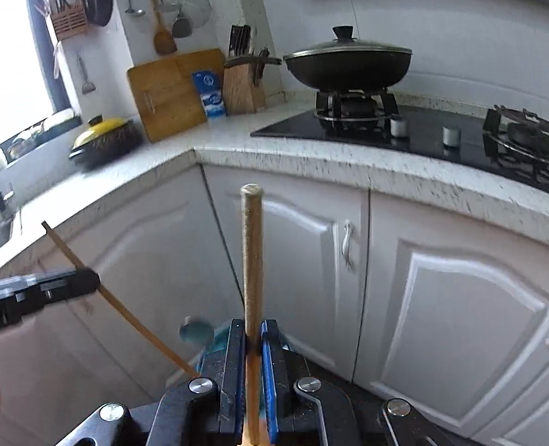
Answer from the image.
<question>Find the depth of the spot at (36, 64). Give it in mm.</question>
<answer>About 715 mm from the camera.</answer>
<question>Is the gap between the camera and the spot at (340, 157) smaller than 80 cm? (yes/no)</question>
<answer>Yes.</answer>
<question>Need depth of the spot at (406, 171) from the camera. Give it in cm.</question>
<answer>It's about 37.1 cm away.</answer>
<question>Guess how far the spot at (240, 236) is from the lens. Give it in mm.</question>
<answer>It's 785 mm away.</answer>
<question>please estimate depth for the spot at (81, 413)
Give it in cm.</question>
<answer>It's roughly 54.4 cm from the lens.</answer>
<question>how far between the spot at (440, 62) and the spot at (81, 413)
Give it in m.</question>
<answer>My estimate is 1.488 m.</answer>
